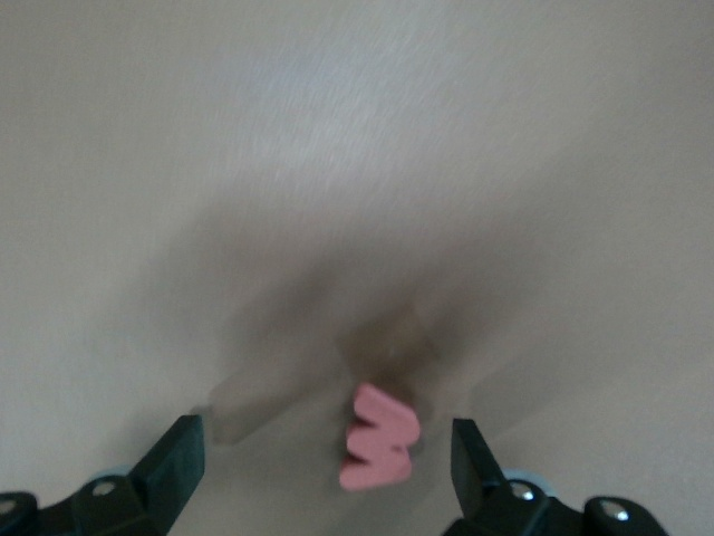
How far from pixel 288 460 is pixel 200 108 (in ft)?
0.41

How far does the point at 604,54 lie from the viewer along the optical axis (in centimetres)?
13.8

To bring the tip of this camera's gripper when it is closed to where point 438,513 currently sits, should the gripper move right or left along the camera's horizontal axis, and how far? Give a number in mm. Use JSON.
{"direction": "right", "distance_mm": 40}

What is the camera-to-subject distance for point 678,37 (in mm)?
138

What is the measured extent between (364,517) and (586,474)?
84 mm

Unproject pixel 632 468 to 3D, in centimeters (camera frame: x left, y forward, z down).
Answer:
(-10.1, 15.9, 7.4)

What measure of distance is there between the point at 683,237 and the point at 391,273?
3.99 inches

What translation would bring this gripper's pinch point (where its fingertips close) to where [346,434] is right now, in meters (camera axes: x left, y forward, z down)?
(-0.006, -0.009, 0.000)

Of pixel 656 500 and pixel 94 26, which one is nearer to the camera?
pixel 94 26

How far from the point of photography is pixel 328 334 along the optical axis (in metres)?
0.15

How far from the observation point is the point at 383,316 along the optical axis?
149mm

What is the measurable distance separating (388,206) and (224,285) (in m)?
0.06

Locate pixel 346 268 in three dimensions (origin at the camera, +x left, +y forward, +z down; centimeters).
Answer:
(0.5, 14.7, 0.0)

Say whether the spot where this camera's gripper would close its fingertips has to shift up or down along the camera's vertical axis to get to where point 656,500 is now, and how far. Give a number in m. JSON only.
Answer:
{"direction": "down", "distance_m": 0.027}

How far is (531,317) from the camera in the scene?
0.15 m

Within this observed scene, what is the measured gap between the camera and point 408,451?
0.16 metres

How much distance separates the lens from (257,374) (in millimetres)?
151

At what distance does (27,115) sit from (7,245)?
1.70 inches

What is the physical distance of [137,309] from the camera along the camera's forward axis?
0.15 meters

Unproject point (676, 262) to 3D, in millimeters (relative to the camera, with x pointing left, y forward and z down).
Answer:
(-110, 148, -2)

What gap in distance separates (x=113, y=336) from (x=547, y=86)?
16.8 cm

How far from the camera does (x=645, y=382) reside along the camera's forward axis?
6.07 inches

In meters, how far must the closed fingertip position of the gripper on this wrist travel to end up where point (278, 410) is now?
0.02
